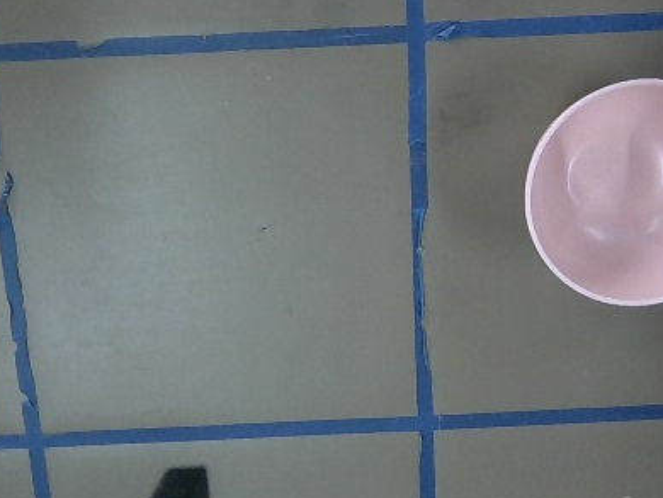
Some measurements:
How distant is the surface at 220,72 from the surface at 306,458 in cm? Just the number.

24.2

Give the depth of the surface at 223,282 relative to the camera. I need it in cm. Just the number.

47.6

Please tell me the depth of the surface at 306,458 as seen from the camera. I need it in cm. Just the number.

50.3

